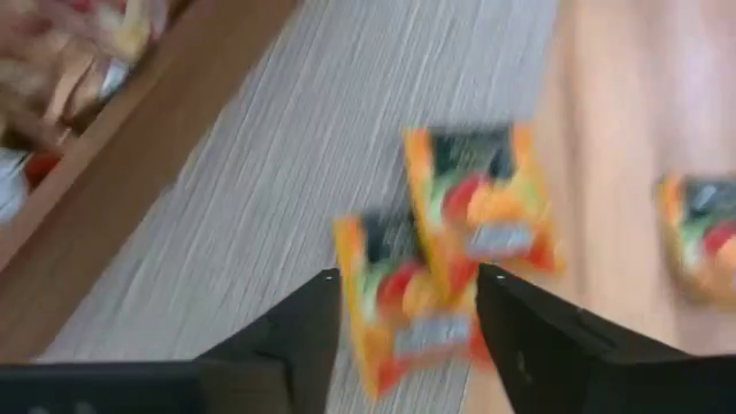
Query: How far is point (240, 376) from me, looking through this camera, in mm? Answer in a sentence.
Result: From the lens, point (240, 376) is about 44 mm away.
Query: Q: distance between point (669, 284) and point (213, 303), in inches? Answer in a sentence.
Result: The Euclidean distance from point (669, 284) to point (213, 303) measures 8.5 in.
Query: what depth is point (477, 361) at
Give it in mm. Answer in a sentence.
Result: Point (477, 361) has a depth from the camera of 159 mm.
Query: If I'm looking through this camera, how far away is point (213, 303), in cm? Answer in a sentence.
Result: Point (213, 303) sits 15.3 cm from the camera.
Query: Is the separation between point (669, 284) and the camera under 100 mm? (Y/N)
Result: N
